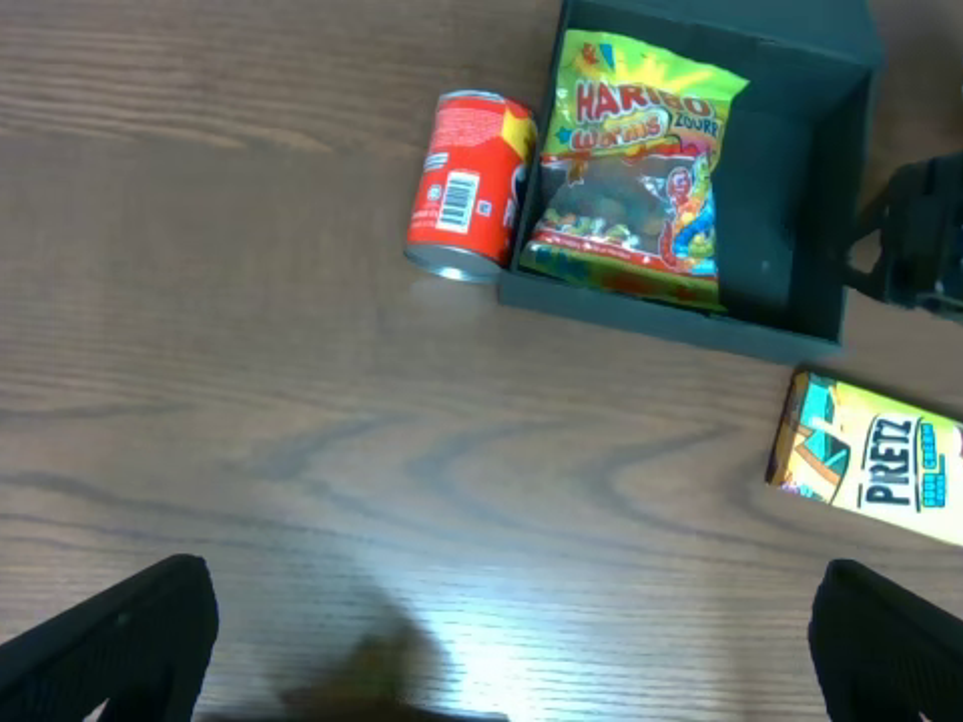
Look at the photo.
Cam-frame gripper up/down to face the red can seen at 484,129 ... up
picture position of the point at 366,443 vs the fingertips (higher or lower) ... higher
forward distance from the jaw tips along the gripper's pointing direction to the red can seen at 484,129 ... 34.7 centimetres
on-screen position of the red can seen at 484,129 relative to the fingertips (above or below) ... above
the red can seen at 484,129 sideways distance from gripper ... left 1.6 centimetres
